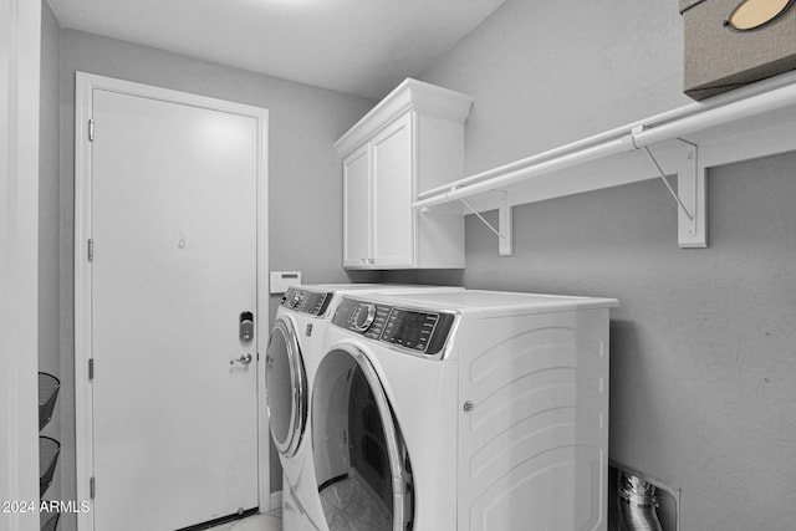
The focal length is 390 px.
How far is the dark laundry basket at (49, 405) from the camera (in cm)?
133.9
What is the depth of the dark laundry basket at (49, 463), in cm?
136.0
